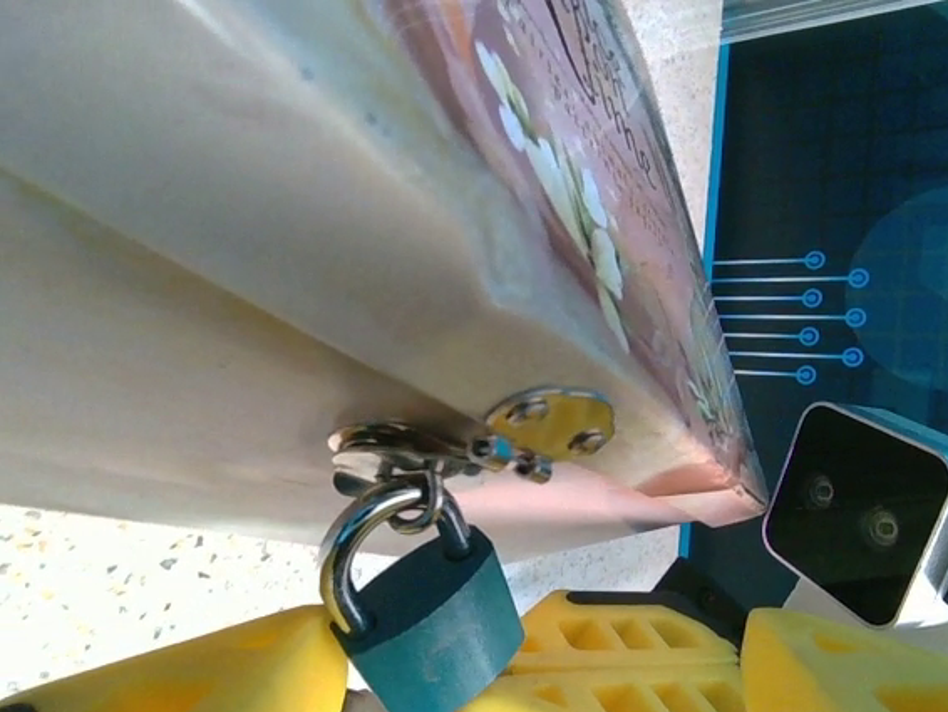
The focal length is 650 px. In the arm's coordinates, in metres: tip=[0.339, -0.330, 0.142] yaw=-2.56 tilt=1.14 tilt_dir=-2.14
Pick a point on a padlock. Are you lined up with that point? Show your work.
Padlock: at (431, 629)
Going straight down, the gripper lands at: (62, 522)
Error right in the image: about -0.008 m, after correcting for the viewing angle (in raw pixels, the point is right of the landing spot)
Error up in the image: about 0.002 m
Image right, in the arm's axes = (cos(yaw), sin(yaw)) = (cos(-2.56), sin(-2.56)) = (-0.836, -0.549)
Image up, in the arm's axes = (-sin(yaw), cos(yaw)) = (0.549, -0.836)
Move = error right * image right + error up * image up = -0.008 * (-0.836, -0.549) + 0.002 * (0.549, -0.836) = (0.008, 0.003) m
Goal = tip + move = (0.339, -0.330) + (0.008, 0.003) = (0.347, -0.327) m
Length of the move = sqrt(0.008^2 + 0.003^2) = 0.009 m
Lined up (within 0.02 m)? 0.009 < 0.02, so yes
